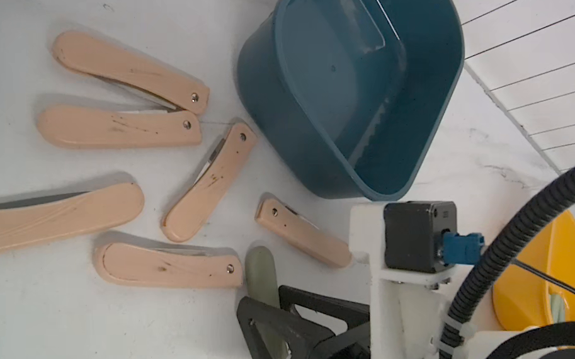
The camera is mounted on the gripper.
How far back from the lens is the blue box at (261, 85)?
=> 287 millimetres
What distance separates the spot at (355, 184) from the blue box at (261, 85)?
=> 89 millimetres
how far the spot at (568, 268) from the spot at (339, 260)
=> 417 millimetres
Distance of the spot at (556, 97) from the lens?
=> 644 millimetres
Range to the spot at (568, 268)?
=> 606 millimetres
